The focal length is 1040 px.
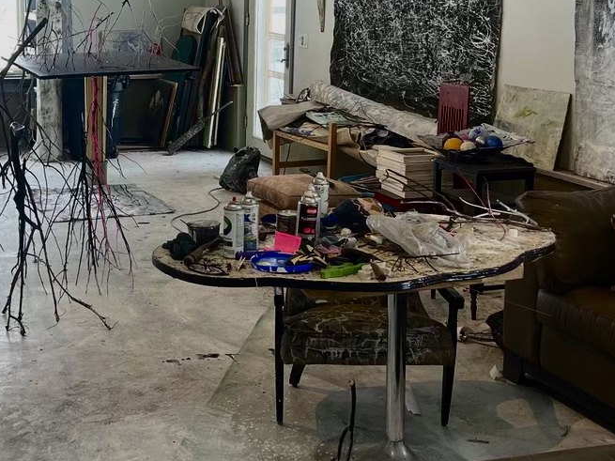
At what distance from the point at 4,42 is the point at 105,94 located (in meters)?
3.02

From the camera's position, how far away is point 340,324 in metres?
3.75

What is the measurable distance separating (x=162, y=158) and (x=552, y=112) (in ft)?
13.3

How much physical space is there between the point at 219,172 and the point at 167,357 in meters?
3.90

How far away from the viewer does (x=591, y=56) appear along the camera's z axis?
17.0 feet

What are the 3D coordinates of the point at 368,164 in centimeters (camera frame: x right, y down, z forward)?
(39, -43, 679)

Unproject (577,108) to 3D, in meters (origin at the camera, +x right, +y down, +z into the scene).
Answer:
(1.33, -0.61, 5.32)

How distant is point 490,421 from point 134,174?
15.2 ft

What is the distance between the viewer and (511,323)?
4293 millimetres

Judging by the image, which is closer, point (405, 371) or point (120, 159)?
point (405, 371)

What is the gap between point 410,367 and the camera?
448 cm

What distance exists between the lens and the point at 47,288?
17.5 feet

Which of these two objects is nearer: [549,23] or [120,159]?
[549,23]

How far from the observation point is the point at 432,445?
374 centimetres

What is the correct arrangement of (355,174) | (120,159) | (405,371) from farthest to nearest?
(120,159)
(355,174)
(405,371)

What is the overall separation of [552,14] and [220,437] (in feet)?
9.82

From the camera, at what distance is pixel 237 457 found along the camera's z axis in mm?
3551

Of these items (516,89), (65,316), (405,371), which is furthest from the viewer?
(516,89)

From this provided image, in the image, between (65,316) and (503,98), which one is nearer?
(65,316)

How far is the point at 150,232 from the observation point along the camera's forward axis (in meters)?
6.30

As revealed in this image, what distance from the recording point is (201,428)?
148 inches

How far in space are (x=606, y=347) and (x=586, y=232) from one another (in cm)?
47

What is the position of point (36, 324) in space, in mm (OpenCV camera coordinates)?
(-1251, 437, 4748)
